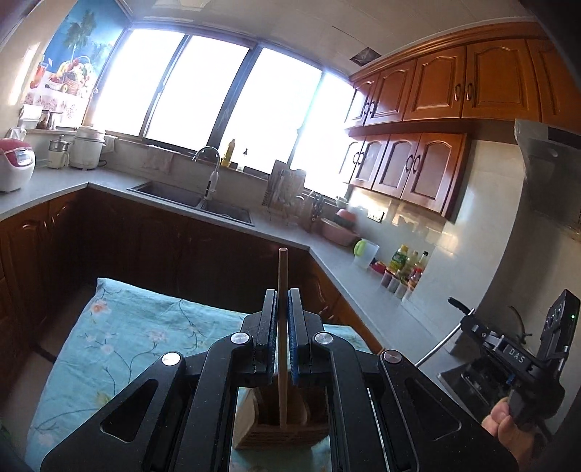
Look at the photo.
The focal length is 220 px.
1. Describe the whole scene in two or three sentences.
A kitchen with bright windows above a long counter with a sink, a curved tap, bottles and other kitchen items. In front is a table with a patterned covering, where a thin stick stands upright between the dark jaws of a gripper. At the right edge, a hand is beside another black device.
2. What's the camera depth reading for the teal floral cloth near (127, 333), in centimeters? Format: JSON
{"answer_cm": 35.7}
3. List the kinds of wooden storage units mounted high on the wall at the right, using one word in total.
Cabinets
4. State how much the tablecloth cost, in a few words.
Can't tell from the photo.
